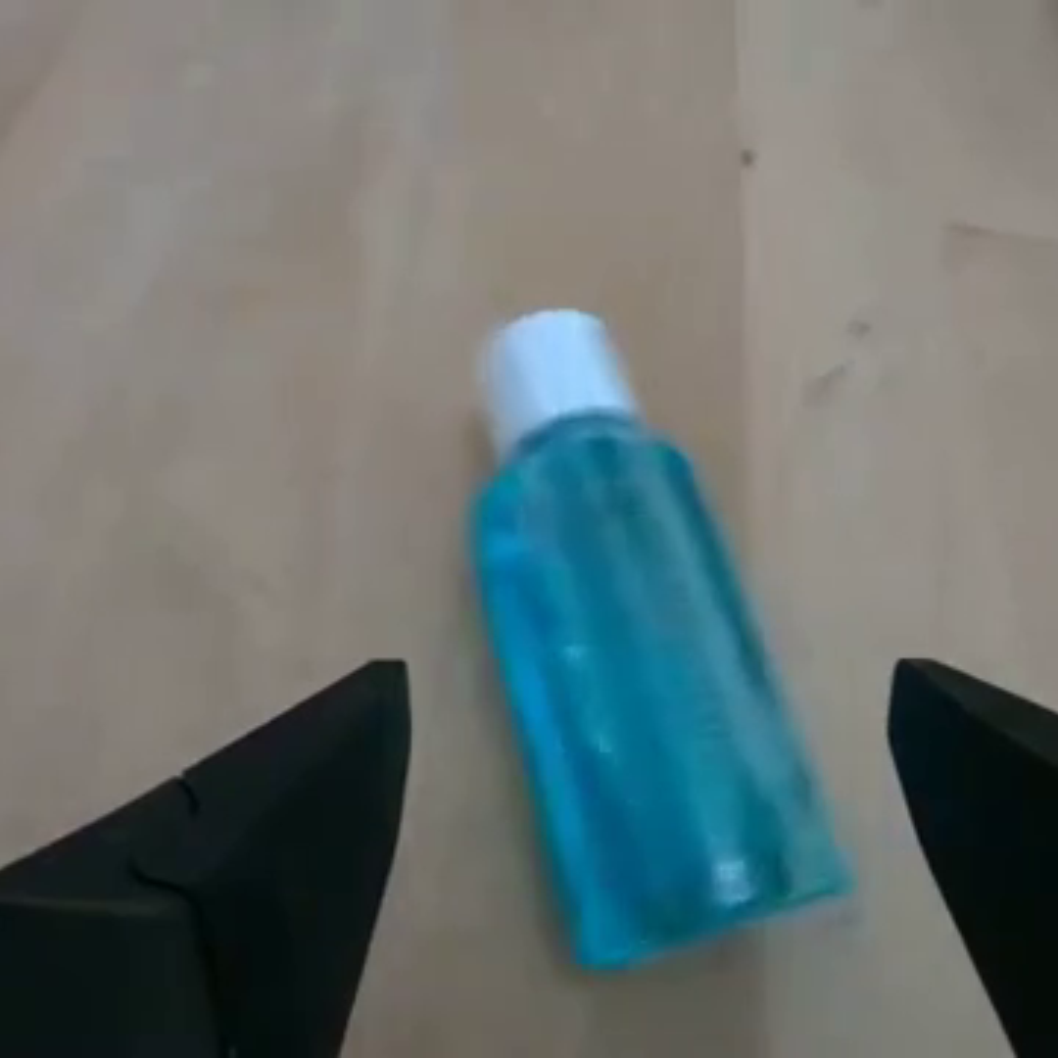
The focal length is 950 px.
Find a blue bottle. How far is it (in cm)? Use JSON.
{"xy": [686, 833], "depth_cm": 11.6}
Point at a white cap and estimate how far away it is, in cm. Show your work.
Pixel: (548, 365)
Edge pixels: (485, 394), (614, 354)
Span in pixels = √((614 - 485)² + (394 - 354)²) = 135 px
Real span ≈ 2.2 cm
Distance from the camera = focal length · real span / span in pixels = 950 · 2.2 / 135 = 15.5 cm
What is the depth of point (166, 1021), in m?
0.054
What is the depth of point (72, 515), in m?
0.137
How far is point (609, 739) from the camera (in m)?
0.122
